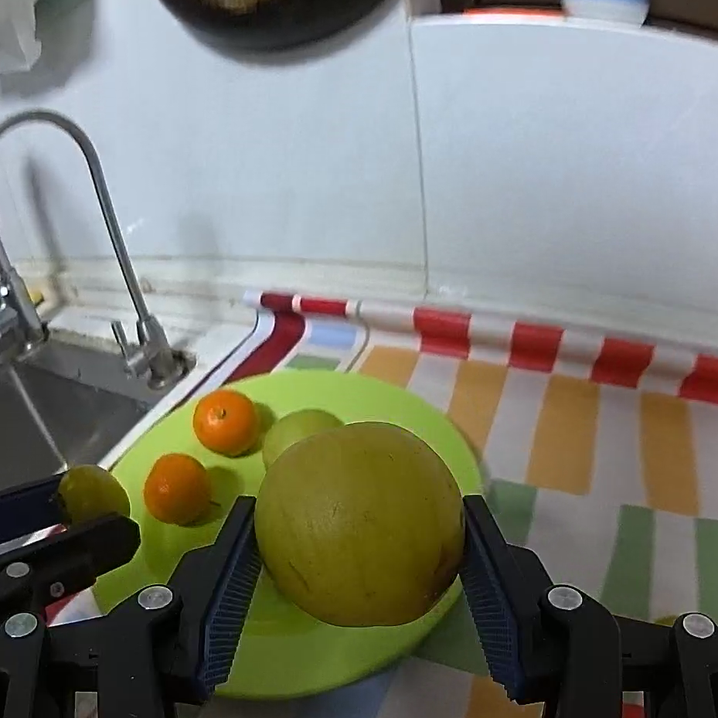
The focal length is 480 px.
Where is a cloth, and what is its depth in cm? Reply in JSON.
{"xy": [700, 504], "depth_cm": 22.1}
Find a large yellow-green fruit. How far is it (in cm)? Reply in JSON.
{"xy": [360, 535], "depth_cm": 9.3}
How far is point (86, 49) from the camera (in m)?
0.330
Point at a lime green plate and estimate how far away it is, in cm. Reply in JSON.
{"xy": [352, 658], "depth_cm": 17.2}
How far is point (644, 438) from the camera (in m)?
0.268
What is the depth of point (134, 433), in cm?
33.2
